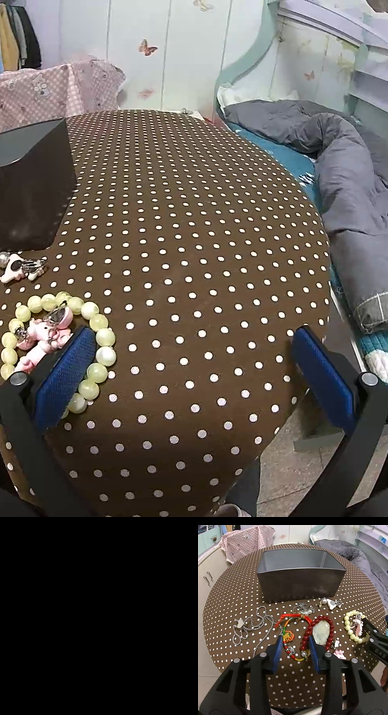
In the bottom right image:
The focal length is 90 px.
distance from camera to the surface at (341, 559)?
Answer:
about 0.277 m
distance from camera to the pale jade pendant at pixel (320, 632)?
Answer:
about 0.127 m
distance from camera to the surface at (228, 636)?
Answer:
about 0.127 m
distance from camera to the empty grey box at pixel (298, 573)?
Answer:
about 0.112 m
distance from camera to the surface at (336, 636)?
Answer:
about 0.133 m
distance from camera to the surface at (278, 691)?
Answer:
about 0.094 m
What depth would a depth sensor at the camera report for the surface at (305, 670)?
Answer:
about 0.110 m
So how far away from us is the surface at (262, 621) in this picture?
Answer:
about 0.141 m
